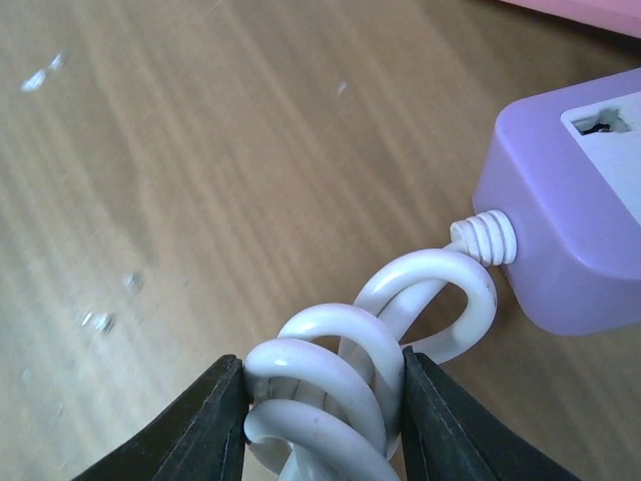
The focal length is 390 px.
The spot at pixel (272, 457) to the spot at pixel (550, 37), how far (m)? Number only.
0.146
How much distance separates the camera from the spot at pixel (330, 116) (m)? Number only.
0.126
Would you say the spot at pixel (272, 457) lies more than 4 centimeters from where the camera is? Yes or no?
yes
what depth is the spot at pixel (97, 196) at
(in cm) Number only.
13.0
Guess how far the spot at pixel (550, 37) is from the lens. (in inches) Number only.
4.8
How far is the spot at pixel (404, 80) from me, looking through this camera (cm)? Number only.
12.5
